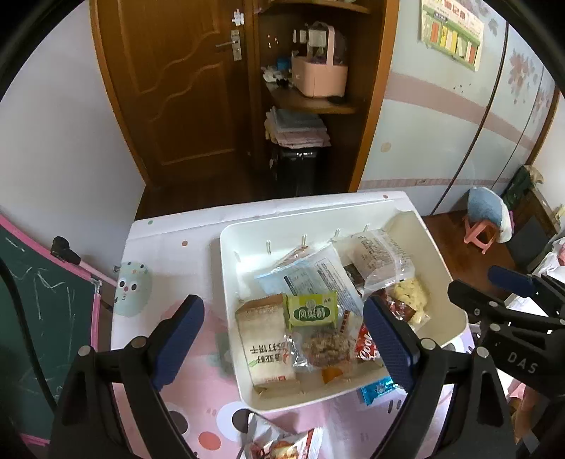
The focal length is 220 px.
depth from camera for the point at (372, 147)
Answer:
About 0.779 metres.
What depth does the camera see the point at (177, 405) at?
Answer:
About 0.224 metres.
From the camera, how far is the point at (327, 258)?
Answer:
About 0.313 metres.
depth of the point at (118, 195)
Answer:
About 1.022 metres.
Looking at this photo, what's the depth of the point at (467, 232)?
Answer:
About 1.171 metres.
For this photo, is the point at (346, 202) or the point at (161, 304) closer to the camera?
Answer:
The point at (161, 304).
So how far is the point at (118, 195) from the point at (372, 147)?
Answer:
About 1.376 metres.
